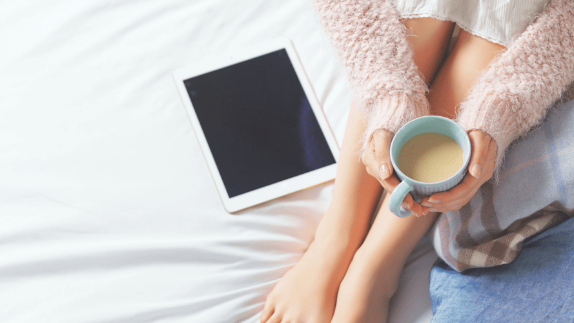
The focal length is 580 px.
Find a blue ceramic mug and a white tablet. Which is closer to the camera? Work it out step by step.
Blue ceramic mug: at (420, 185), depth ~ 58.4 cm
White tablet: at (257, 124), depth ~ 89.4 cm
Comparison: 58.4 < 89.4
Closer: blue ceramic mug
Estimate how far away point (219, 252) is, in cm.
79.6
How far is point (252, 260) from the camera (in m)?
0.800
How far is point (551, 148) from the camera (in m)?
0.658
